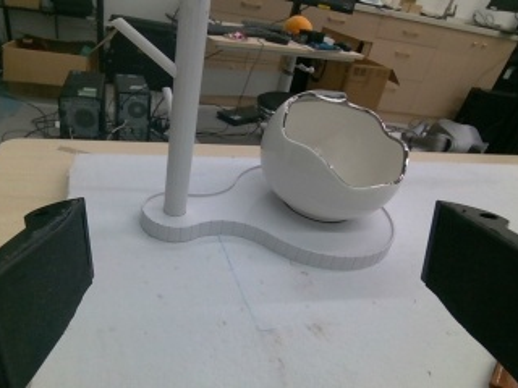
- What depth would a depth sensor at the camera report for the white egg-shaped bowl (centimeters)? Reply in plain English.
- The white egg-shaped bowl is at a depth of 28.5 cm.
- Depth estimate for the white post at (180, 160), please. Answer in centimeters. Reply in plain English.
- The scene depth at the white post at (180, 160) is 28.4 cm.
- Any idea how wide the white egg-shaped bowl is (centimeters)? Reply in plain English.
- Width-wise, the white egg-shaped bowl comes in at 12.4 cm.
